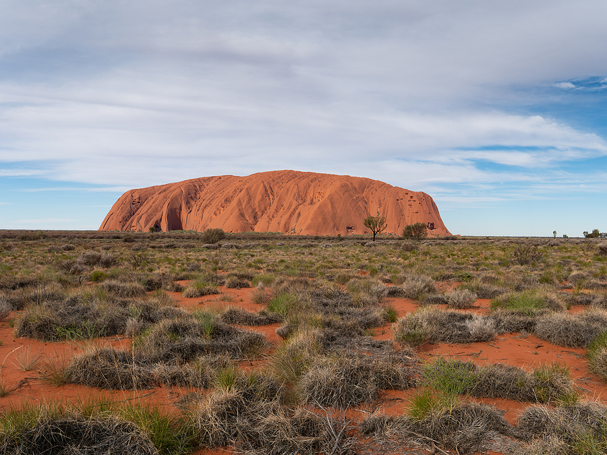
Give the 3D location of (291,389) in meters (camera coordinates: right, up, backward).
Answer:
(-0.15, -1.95, -3.82)

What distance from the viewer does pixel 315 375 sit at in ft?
12.3

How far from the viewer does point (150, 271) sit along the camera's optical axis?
1423cm

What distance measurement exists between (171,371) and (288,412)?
1.77 metres

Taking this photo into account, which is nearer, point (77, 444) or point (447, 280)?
point (77, 444)

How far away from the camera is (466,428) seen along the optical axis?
291 cm

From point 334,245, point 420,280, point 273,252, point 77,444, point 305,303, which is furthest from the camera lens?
point 334,245

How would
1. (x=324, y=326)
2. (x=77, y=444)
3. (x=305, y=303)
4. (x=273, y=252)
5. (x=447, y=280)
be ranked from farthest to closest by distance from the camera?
(x=273, y=252), (x=447, y=280), (x=305, y=303), (x=324, y=326), (x=77, y=444)

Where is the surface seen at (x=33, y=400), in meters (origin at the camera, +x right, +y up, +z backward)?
(-2.99, -1.91, -3.52)

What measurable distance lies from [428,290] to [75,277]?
12.7 m

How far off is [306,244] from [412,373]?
114 ft

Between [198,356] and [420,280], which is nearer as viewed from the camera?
[198,356]

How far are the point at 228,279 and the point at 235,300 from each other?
284 centimetres

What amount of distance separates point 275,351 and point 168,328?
6.33ft

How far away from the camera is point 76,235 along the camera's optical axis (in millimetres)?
60844

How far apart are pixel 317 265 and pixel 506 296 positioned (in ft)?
30.3

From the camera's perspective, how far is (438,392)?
367 cm

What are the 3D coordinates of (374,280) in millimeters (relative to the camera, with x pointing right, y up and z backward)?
(2574, -1927, -11500)

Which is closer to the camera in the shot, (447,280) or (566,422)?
(566,422)

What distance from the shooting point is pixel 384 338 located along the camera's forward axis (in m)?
6.01

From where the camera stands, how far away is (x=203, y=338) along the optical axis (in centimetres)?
538

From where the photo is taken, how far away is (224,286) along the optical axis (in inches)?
471

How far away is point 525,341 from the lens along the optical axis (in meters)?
6.02
